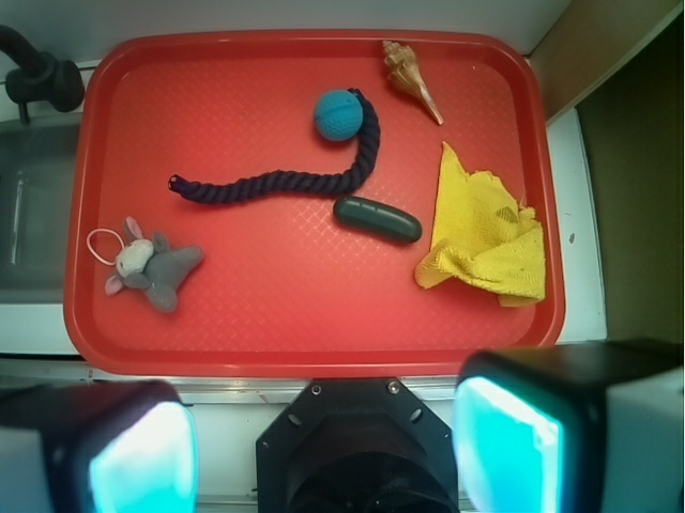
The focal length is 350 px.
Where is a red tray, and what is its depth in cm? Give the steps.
Pixel: (311, 322)
Edge pixels: (73, 204), (553, 204)
Span in the image = 553 − 73 = 480 px
True span ≈ 40.0 cm
Distance = focal length × true span / span in the image = 350 × 40.0 / 480 = 29.2 cm
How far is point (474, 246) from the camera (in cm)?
28.8
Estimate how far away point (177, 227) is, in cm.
29.3
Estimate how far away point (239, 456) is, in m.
0.276
